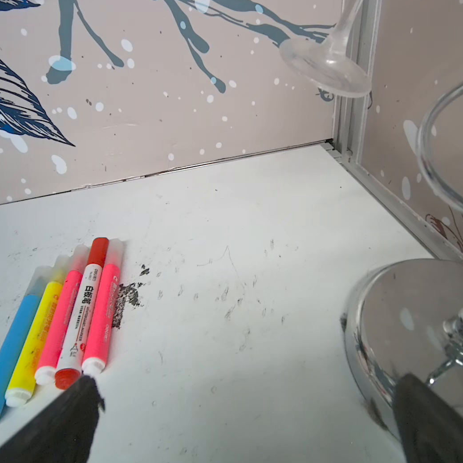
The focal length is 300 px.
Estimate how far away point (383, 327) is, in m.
0.212
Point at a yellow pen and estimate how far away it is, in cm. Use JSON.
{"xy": [22, 386], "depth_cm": 20.5}
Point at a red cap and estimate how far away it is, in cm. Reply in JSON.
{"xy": [99, 245], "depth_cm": 30.7}
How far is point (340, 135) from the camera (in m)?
0.501
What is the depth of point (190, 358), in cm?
22.2
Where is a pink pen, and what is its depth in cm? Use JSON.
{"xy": [45, 375], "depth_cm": 21.1}
